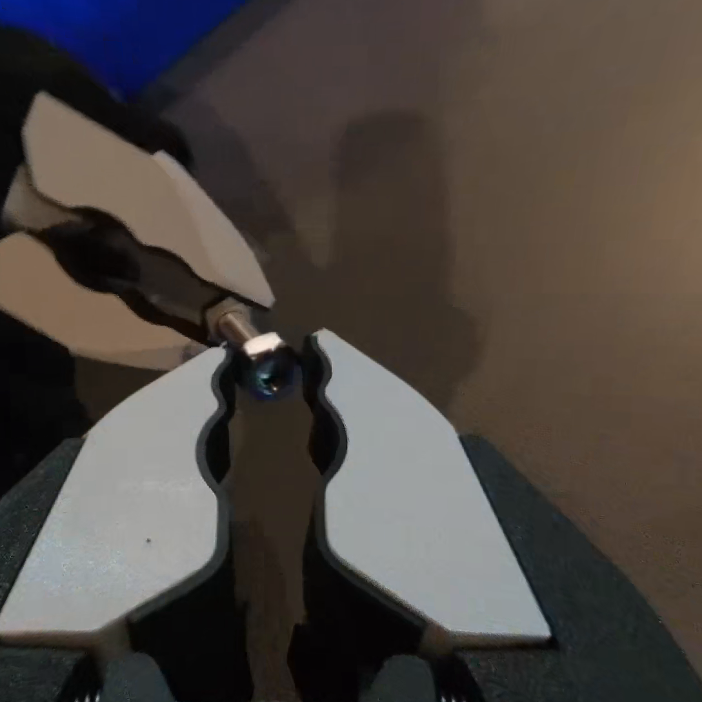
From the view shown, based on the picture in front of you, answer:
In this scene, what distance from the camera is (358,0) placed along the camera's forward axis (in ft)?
0.935

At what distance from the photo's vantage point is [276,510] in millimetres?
212

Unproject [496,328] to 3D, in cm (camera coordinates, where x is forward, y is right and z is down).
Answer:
(21.8, 5.5, -0.8)

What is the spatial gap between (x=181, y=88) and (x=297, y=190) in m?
0.107

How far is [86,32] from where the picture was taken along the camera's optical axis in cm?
25.6

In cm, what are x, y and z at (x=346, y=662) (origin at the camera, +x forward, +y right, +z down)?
(18.8, -0.2, 11.7)

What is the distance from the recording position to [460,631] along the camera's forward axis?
0.062m

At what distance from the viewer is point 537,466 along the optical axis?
199 mm

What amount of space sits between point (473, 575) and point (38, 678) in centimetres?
5.4

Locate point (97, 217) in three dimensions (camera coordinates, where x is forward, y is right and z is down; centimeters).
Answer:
(15.5, -7.9, -4.1)

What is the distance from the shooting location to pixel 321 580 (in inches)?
2.90

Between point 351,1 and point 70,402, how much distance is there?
253 mm

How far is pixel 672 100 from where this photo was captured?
23.2cm

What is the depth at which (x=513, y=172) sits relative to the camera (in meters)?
0.237

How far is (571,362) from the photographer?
0.683ft
